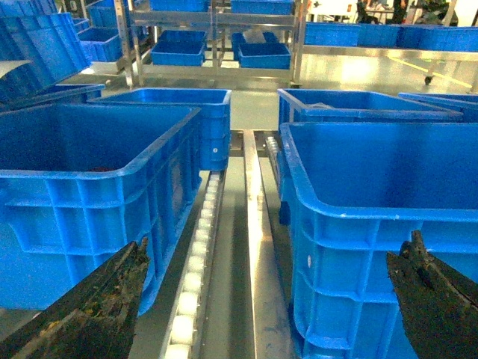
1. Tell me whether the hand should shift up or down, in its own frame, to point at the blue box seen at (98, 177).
Down.
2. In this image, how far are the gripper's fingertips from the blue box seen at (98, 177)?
18.9 centimeters.
